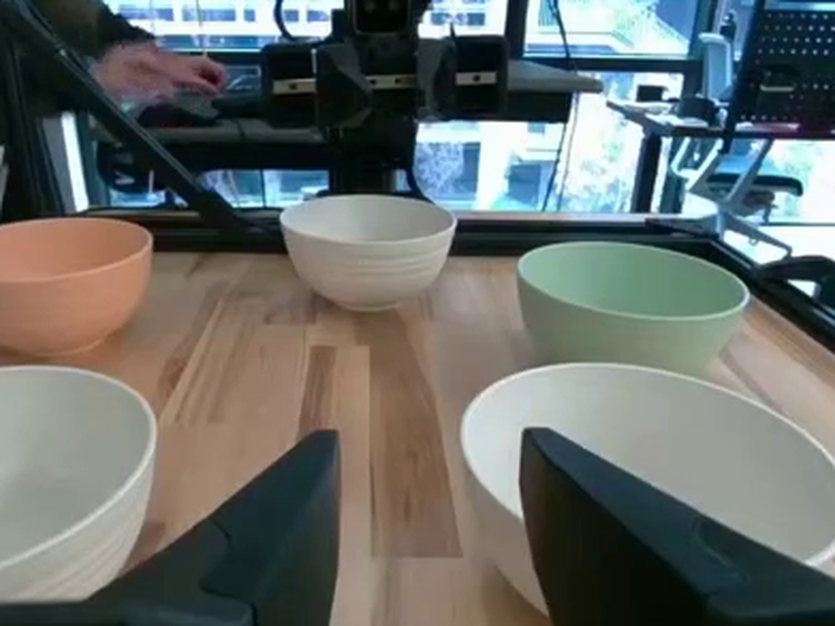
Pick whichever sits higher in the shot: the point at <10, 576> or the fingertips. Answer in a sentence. The fingertips are higher in the shot.
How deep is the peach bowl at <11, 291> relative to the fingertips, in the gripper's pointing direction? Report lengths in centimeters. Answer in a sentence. Counting only the direction the gripper points, the peach bowl at <11, 291> is ahead of the jaw tips by 33.5 cm.
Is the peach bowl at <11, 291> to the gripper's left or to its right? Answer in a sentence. To line up with the peach bowl at <11, 291>, the gripper must shift left.
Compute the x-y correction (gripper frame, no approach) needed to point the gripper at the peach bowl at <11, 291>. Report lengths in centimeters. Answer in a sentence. The alignment correction needed for the peach bowl at <11, 291> in the end effector's frame is 24.6 cm to the left and 7.4 cm down.
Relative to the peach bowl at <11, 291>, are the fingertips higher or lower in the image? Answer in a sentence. The fingertips are lower in the image.
